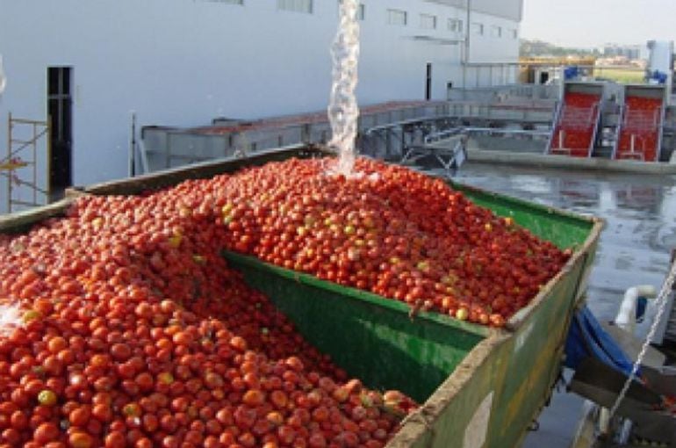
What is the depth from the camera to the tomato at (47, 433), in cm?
280.1
